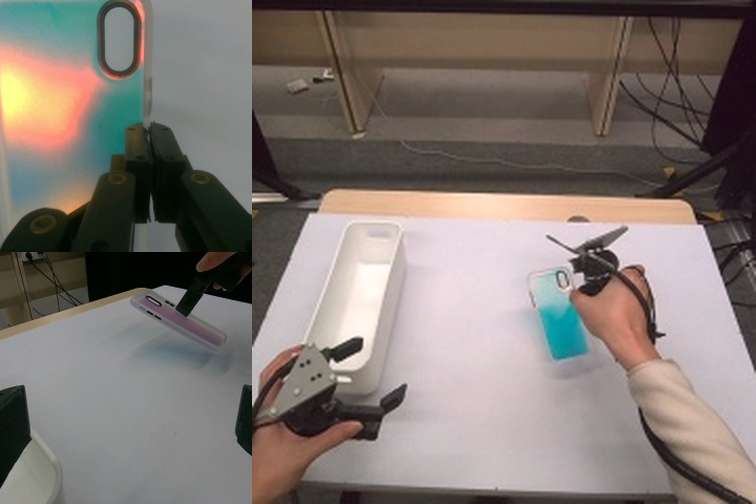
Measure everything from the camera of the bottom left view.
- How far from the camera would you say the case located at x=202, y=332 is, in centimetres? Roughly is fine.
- 34 centimetres
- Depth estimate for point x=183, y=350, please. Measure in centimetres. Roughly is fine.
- 39 centimetres
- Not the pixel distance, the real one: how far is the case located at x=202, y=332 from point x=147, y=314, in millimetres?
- 85 millimetres
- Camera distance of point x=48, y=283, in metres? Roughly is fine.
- 1.72 metres
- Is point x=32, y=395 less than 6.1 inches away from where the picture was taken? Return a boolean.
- false
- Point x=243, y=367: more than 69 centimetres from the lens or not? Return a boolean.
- false
